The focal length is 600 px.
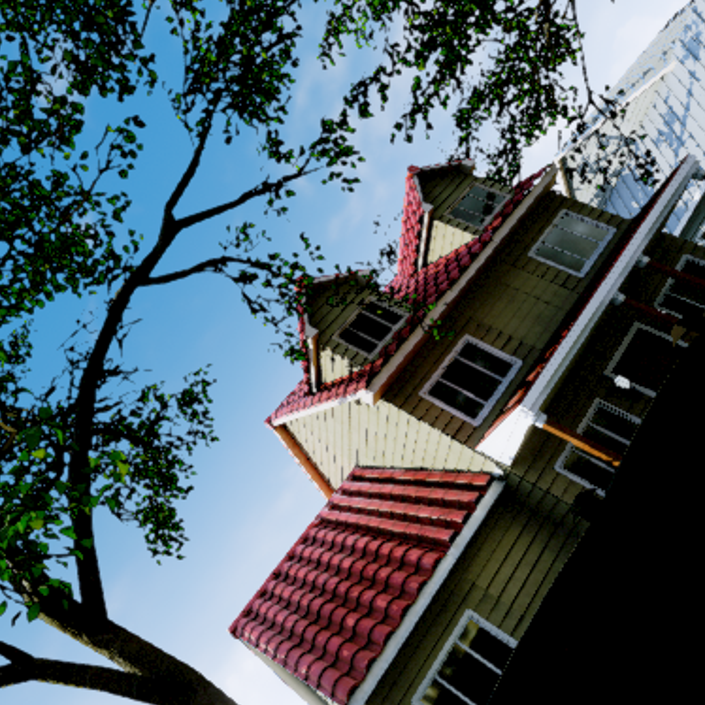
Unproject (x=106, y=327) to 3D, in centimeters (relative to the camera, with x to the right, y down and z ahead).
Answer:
(-402, -39, 952)

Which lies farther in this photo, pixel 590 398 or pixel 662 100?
pixel 662 100

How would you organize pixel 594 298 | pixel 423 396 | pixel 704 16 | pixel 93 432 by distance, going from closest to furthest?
pixel 93 432 → pixel 594 298 → pixel 423 396 → pixel 704 16

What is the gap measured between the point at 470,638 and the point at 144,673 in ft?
19.5

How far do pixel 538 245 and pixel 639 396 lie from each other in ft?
15.3

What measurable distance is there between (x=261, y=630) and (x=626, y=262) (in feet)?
35.0

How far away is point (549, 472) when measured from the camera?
39.2 ft

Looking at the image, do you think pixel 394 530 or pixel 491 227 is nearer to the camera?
pixel 394 530

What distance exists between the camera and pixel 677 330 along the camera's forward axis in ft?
25.4

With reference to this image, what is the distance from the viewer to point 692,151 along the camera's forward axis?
25.0 meters

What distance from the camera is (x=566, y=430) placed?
34.1ft

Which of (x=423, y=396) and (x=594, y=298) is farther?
(x=423, y=396)

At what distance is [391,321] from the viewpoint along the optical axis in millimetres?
14331

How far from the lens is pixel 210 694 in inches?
300

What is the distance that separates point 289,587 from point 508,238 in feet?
32.7

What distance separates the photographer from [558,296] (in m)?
14.7

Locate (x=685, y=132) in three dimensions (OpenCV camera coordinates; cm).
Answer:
(1248, -817, 2526)

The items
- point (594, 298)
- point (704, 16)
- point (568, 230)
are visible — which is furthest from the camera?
point (704, 16)

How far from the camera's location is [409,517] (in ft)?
42.3

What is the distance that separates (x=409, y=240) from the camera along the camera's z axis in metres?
17.8

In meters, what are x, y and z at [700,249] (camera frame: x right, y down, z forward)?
(8.19, -2.34, 15.64)

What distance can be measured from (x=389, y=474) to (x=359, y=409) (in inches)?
77.7

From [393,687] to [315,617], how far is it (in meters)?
2.27
